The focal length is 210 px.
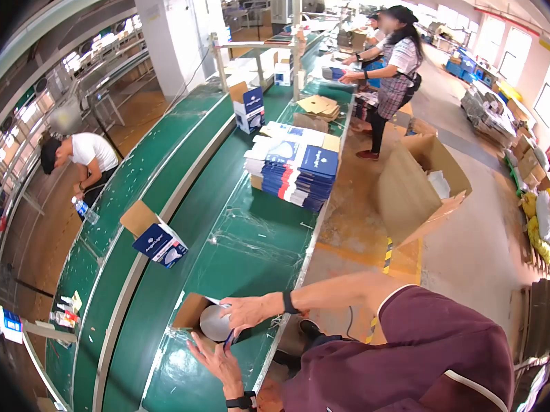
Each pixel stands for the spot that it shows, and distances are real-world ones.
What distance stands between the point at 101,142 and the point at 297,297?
1644mm

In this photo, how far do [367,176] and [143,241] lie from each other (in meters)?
1.868

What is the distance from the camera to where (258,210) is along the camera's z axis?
0.904 metres

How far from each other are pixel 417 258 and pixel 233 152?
66.10 inches

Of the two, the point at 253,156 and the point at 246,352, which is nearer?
the point at 246,352

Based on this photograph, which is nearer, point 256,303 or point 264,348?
point 256,303

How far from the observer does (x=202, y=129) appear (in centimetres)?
126.3

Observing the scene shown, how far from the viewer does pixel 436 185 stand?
1.308 metres

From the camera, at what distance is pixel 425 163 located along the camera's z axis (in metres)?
1.410

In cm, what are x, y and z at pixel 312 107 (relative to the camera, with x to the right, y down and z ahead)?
(21.8, -58.8, 114.8)

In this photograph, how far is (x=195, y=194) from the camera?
981 mm

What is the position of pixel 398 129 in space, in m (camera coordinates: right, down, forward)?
(1.578, -0.989, 2.253)

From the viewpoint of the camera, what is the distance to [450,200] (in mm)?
958

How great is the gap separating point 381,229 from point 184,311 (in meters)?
1.574

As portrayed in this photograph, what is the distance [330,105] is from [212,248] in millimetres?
1038

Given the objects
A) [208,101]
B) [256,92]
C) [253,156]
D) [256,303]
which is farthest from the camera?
[208,101]

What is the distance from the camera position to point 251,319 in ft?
1.549

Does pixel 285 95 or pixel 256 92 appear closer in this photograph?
pixel 256 92

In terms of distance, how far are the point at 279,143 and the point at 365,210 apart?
120.8 centimetres

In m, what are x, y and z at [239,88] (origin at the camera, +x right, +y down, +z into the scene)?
(-0.201, -0.634, 1.005)

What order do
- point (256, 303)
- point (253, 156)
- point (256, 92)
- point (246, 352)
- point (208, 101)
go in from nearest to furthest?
point (256, 303), point (246, 352), point (253, 156), point (256, 92), point (208, 101)

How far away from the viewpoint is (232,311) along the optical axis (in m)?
0.485

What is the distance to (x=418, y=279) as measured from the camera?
4.641 feet
